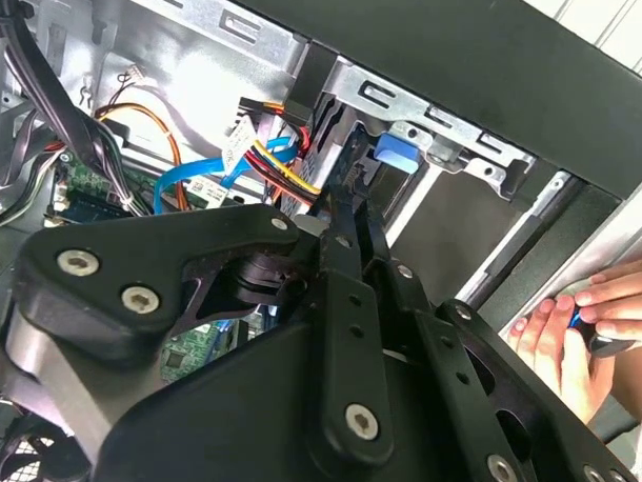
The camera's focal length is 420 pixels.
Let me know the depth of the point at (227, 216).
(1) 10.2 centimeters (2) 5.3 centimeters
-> 1
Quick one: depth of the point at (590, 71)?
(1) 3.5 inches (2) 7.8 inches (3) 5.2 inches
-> 3
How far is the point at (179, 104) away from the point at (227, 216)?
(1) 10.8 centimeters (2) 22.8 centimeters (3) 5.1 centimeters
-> 2
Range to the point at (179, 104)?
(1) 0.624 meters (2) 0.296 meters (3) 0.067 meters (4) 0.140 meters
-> 2
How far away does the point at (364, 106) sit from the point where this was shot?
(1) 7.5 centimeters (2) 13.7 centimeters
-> 2
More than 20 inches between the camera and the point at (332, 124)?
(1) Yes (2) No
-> 2
